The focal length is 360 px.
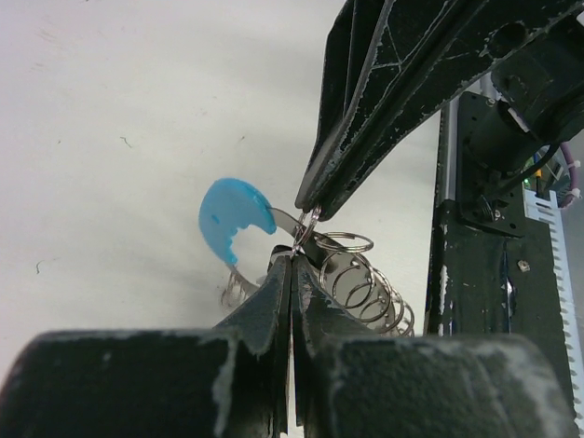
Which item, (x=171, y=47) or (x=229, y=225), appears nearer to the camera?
(x=229, y=225)

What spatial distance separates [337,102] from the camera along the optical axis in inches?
5.70

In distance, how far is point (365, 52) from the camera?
0.410ft

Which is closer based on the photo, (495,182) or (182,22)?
(495,182)

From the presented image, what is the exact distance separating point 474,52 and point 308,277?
0.08 meters

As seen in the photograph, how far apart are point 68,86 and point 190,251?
0.23 m

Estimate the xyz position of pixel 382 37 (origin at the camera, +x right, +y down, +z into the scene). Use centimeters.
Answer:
(2.5, -4.9, 9.8)

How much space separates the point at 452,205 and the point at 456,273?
0.07 meters

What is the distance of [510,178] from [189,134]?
0.34 meters

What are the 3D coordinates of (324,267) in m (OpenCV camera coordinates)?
(0.013, 0.020, 0.150)

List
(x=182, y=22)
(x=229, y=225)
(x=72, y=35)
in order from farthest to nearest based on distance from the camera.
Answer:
(x=182, y=22) → (x=72, y=35) → (x=229, y=225)

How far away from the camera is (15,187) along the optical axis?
0.31 meters

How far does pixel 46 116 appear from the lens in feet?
1.14

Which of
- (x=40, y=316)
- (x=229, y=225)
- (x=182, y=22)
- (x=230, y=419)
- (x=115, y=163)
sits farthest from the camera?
(x=182, y=22)

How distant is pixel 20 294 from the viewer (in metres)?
0.27

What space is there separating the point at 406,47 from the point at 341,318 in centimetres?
7.4

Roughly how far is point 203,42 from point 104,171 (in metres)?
0.21

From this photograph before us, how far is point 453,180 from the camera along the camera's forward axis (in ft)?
1.25

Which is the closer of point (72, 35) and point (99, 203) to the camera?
point (99, 203)

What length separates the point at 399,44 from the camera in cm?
9.8

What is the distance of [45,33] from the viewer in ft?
1.31

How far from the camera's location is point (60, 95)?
362 mm

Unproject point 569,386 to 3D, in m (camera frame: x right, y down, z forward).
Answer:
(0.225, 0.136, 0.289)
